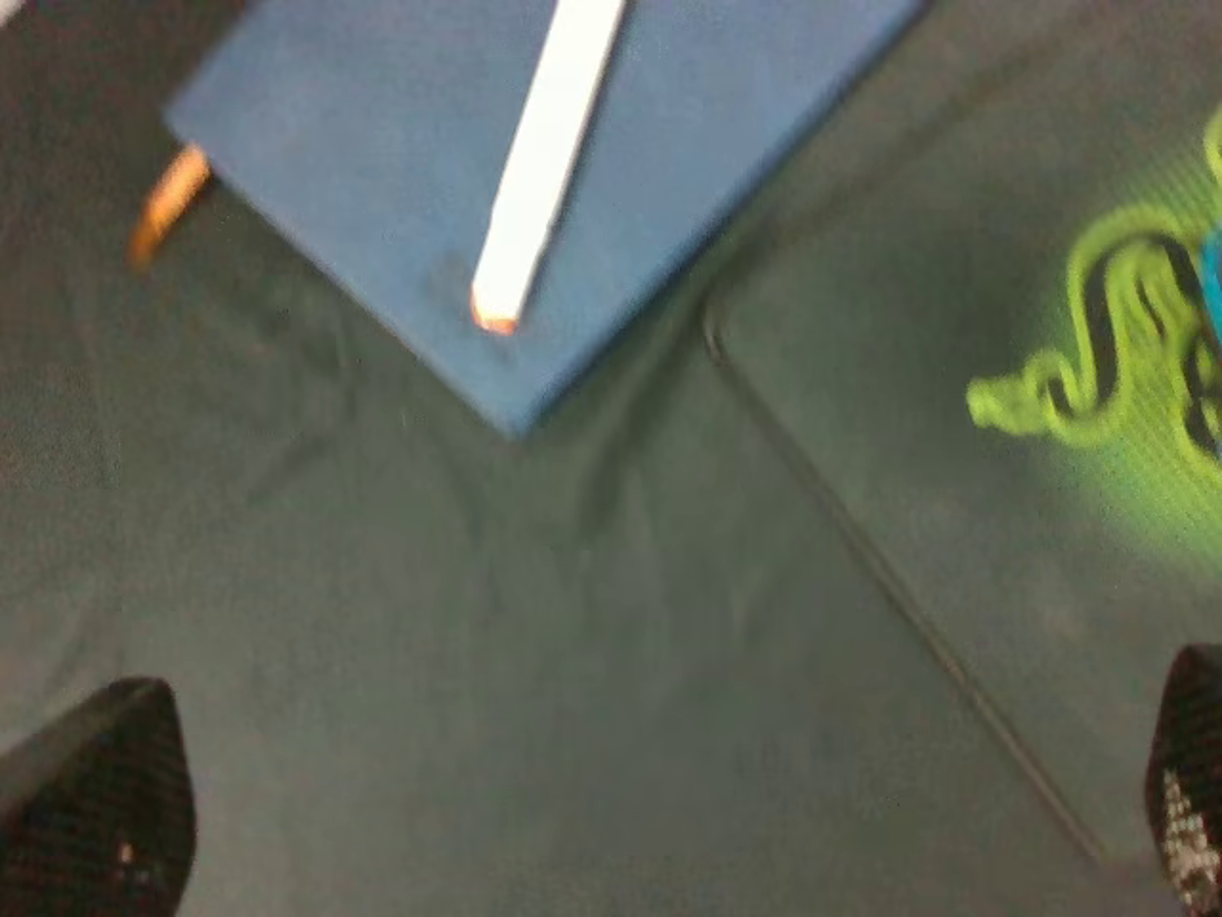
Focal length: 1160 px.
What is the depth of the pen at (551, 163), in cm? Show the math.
Physical size ≈ 2.1 cm
Endpoints: (510, 150), (574, 171)
Size in the image = √((574 − 510)² + (171 − 150)²) = 67 px
Distance = focal length × physical size ÷ size in the image = 1160 × 2.1 ÷ 67 = 36.4 cm
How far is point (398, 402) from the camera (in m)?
0.401
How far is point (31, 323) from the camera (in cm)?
41.3
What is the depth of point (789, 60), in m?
0.366
